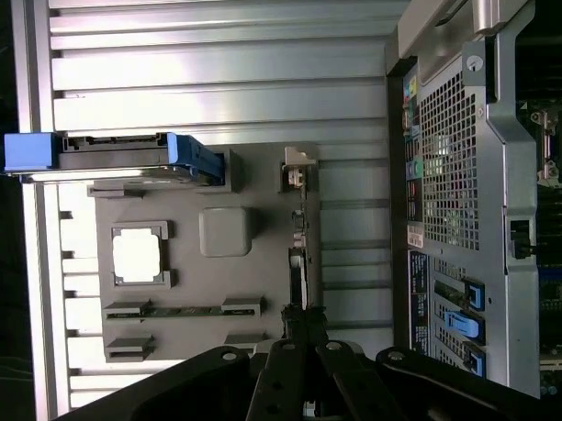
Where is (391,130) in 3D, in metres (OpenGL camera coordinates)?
(0.102, 0.074, -0.333)

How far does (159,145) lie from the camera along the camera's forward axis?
0.660ft

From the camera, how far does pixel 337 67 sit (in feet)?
1.149

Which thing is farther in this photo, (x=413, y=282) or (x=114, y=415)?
(x=413, y=282)

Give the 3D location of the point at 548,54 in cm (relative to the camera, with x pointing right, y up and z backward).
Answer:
(24.4, 14.2, -32.5)

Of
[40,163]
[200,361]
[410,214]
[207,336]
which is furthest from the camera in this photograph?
[207,336]

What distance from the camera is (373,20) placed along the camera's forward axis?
34.7 centimetres

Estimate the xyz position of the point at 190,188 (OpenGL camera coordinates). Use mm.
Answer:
(-83, 20, -335)

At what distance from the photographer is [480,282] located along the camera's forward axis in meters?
0.209

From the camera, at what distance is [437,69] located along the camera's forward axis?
266mm

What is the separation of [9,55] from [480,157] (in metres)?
1.517

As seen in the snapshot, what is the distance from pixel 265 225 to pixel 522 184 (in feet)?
0.720

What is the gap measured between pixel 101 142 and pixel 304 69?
21.8 centimetres

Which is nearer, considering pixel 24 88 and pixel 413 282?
pixel 413 282

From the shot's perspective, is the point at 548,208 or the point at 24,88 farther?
the point at 24,88

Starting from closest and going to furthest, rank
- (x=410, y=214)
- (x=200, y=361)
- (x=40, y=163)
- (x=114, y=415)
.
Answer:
(x=114, y=415), (x=200, y=361), (x=40, y=163), (x=410, y=214)

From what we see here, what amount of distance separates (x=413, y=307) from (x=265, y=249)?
5.91 inches

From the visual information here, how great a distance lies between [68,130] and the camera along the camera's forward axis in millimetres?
363

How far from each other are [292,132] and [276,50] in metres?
0.081

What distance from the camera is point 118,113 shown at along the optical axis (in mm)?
359

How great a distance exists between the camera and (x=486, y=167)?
7.84 inches

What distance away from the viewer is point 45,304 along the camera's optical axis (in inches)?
14.37

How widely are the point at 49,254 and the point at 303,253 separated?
265mm
